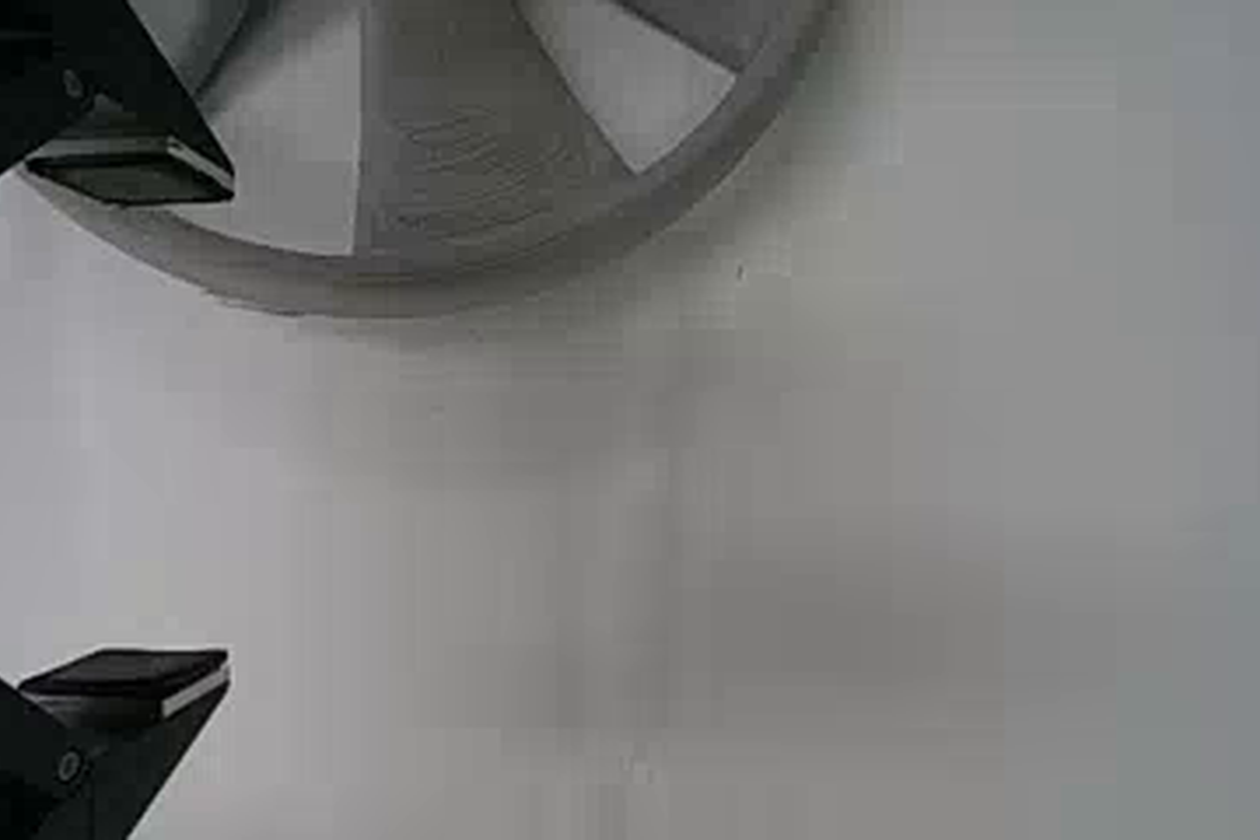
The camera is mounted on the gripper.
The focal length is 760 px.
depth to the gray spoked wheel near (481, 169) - 0.245 metres
